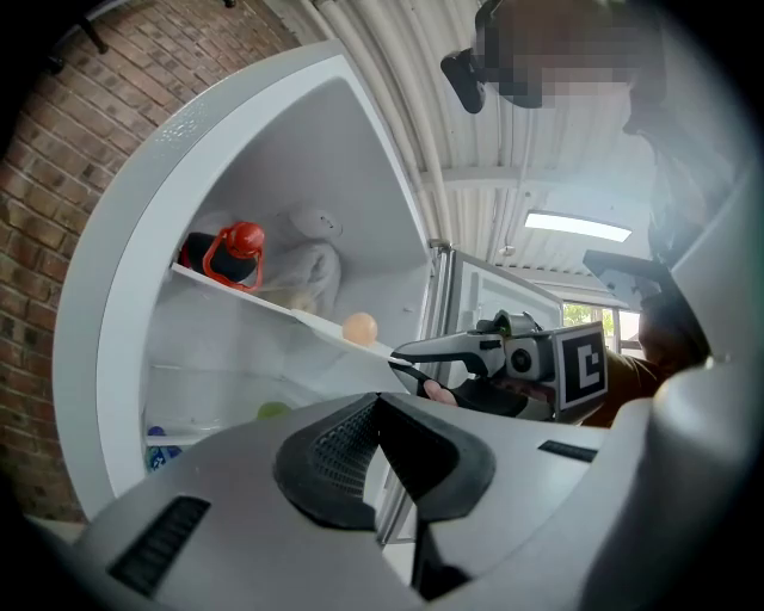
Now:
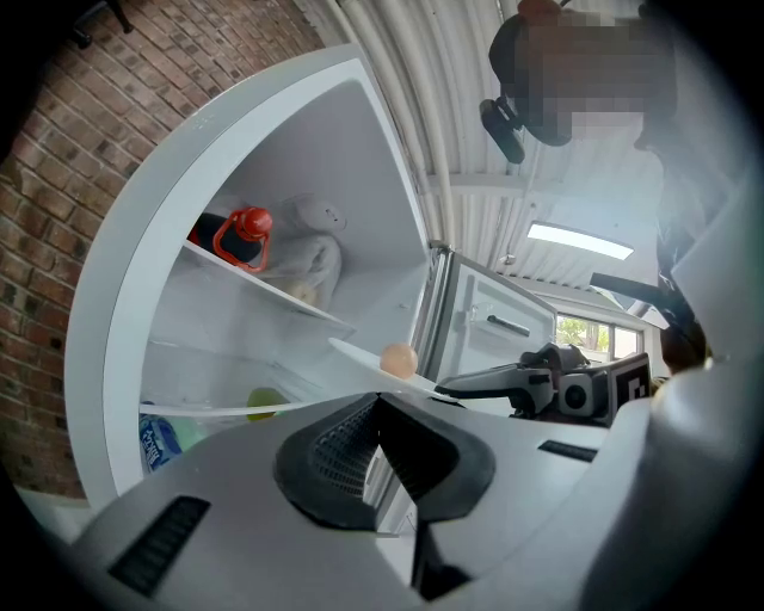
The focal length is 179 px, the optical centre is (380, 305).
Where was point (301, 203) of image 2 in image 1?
[294, 212]
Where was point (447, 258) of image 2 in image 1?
[448, 256]
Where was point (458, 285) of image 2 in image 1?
[463, 284]
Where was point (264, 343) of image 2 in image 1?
[268, 357]
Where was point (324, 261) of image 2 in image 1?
[322, 270]
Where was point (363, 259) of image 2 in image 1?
[362, 264]
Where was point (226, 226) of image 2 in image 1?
[215, 245]
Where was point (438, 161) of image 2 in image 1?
[429, 157]
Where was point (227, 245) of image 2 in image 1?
[218, 265]
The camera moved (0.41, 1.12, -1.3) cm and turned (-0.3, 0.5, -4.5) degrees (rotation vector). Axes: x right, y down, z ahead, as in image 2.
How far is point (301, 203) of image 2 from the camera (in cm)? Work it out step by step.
Match in image 1: (294, 212)
Lens distortion: too large to triangulate
Depth by eye ≈ 34.5 cm
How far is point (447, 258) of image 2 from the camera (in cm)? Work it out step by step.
Match in image 1: (448, 256)
Lens distortion: small
With the camera's turn undone = (448, 256) rotated by (0.3, -0.5, 4.5) degrees = (450, 261)
Disparity in x = 450 − 447 = 3 px, too small to triangulate
Depth by eye ≈ 45.3 cm
